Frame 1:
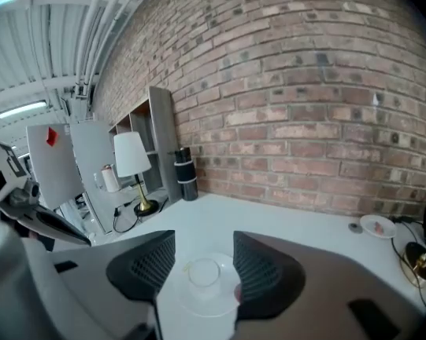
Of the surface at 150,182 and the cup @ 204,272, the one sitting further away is the surface at 150,182.
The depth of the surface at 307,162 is 0.343 metres.
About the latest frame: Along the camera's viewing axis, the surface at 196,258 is 0.250 metres out.
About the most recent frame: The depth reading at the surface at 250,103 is 0.391 metres.
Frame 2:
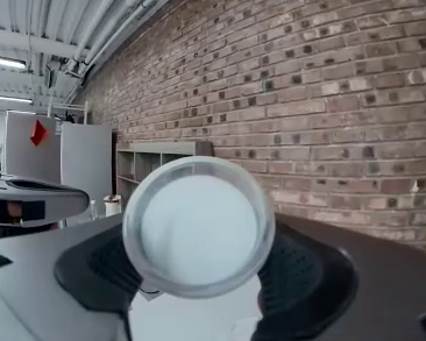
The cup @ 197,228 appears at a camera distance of 0.075 metres.
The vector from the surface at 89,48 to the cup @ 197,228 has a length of 2.805 metres.
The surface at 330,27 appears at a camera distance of 0.465 metres.
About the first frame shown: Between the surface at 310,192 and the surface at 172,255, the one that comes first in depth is the surface at 172,255.
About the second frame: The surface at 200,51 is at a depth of 0.864 metres.
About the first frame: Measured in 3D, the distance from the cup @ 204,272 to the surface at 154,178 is 0.704 metres.
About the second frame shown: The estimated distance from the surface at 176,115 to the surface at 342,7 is 1.022 metres.
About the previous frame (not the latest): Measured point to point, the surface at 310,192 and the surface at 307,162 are 0.108 metres apart.
